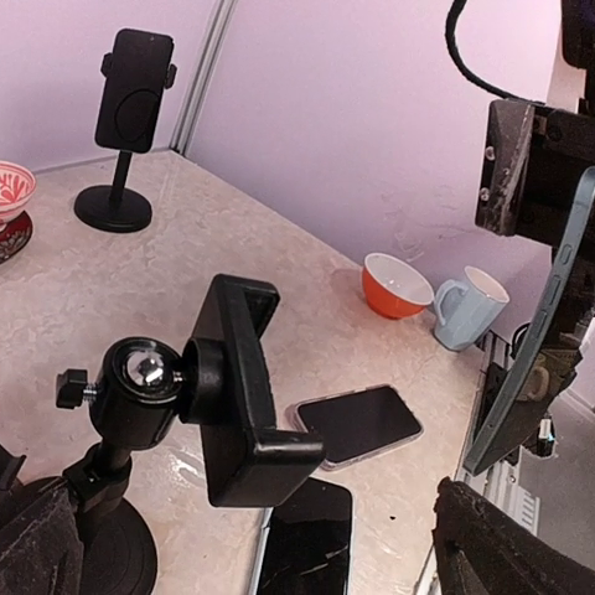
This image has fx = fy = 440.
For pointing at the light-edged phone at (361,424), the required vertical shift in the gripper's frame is down.
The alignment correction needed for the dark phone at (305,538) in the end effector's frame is 4.2 cm to the right and 21.2 cm down.
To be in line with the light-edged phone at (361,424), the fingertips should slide 11.2 cm to the right.
